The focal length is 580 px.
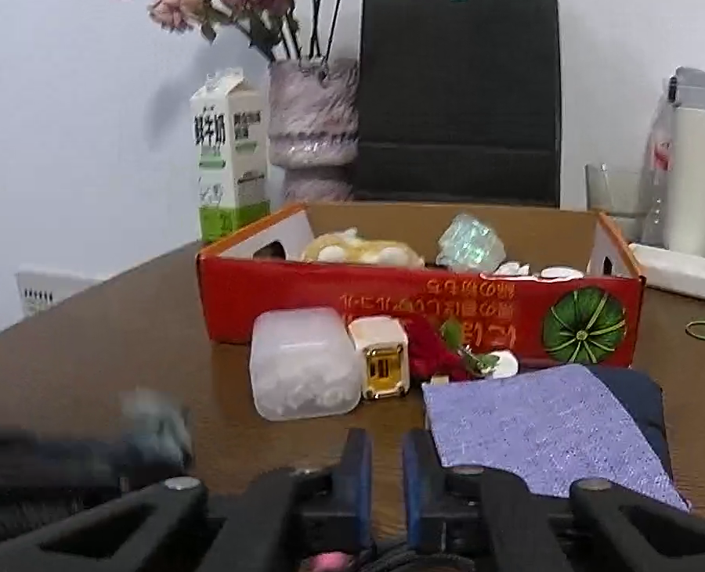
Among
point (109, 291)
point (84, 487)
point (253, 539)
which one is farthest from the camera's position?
point (109, 291)

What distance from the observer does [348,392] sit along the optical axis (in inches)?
13.68

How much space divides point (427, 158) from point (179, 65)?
519mm

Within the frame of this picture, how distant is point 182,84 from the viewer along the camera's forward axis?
954 mm

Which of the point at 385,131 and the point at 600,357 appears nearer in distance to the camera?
the point at 600,357

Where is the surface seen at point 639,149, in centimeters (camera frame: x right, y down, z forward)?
(37.8, -18.4, 69.2)

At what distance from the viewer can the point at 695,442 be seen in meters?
0.290

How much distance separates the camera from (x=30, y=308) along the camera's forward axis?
1.320m

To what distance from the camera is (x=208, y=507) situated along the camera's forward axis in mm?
86

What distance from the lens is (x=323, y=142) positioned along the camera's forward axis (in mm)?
752

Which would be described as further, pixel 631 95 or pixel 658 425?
pixel 631 95

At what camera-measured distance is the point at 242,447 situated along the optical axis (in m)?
0.321

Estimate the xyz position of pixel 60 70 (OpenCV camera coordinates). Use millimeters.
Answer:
(-618, -454, 1058)

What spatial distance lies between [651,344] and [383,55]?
477mm

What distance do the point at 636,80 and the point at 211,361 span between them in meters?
0.624

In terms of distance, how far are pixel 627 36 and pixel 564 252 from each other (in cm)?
33.1

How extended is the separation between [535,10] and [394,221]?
300 mm

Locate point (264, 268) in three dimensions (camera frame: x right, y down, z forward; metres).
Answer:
(-0.064, -0.013, 0.423)

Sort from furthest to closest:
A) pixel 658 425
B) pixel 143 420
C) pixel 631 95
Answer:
pixel 631 95 > pixel 658 425 > pixel 143 420

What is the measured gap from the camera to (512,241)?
1.938 feet

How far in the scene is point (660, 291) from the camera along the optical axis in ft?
1.751

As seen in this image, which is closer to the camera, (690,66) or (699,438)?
(699,438)

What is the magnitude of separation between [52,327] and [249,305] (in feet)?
0.758
